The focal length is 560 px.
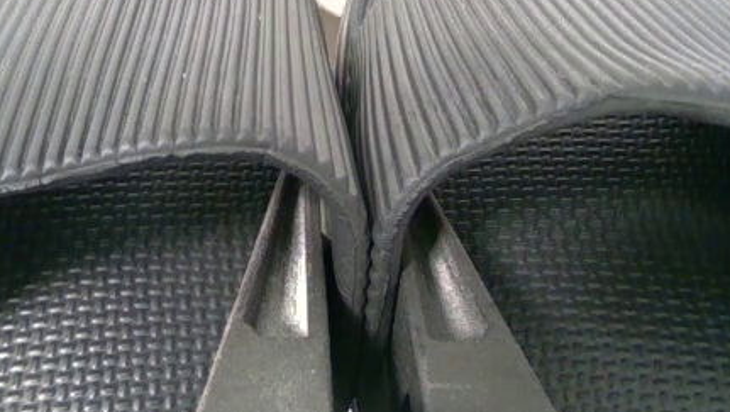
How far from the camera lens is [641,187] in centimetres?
14.6

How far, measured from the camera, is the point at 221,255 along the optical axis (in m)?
0.121

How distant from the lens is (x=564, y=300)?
0.447 feet

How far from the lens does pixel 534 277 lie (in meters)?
0.137

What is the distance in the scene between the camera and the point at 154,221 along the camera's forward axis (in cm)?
12.7

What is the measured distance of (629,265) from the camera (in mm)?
142

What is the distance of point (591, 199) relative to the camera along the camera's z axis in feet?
0.480

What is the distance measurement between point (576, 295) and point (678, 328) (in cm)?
2.4

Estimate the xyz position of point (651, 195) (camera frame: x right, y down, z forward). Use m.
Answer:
(0.072, -0.003, 0.147)

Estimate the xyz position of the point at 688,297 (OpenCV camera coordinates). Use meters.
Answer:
(0.077, 0.022, 0.141)

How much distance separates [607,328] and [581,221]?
0.026 meters

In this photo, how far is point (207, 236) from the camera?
12.4 cm

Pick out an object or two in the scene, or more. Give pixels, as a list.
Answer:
- black slippers [168, 82]

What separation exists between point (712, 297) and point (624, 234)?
24mm

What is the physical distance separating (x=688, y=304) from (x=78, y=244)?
0.474ft
